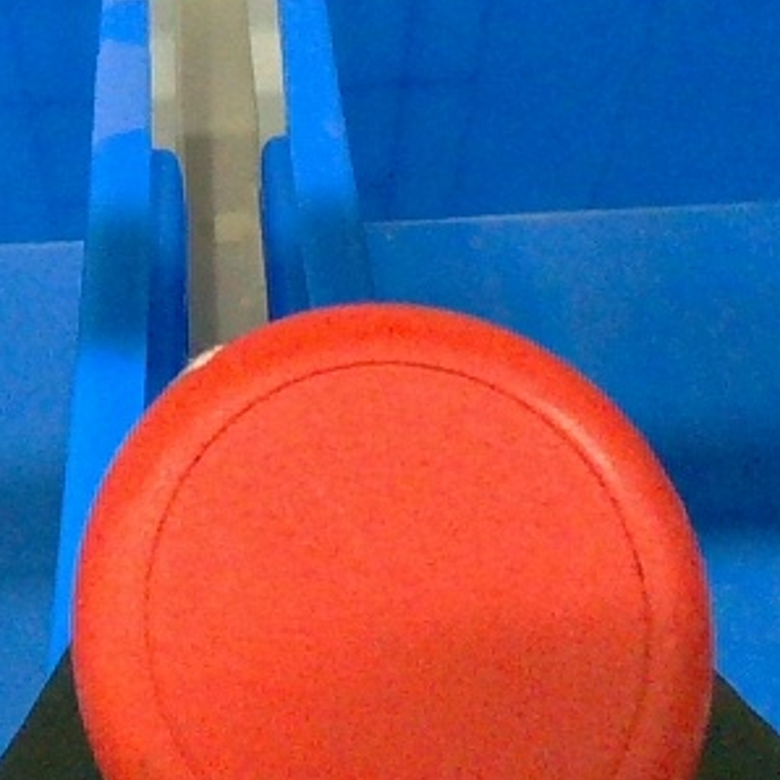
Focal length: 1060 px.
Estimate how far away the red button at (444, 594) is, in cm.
6.4
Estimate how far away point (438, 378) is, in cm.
6.6
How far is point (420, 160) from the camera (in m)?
0.437
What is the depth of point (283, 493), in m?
0.064
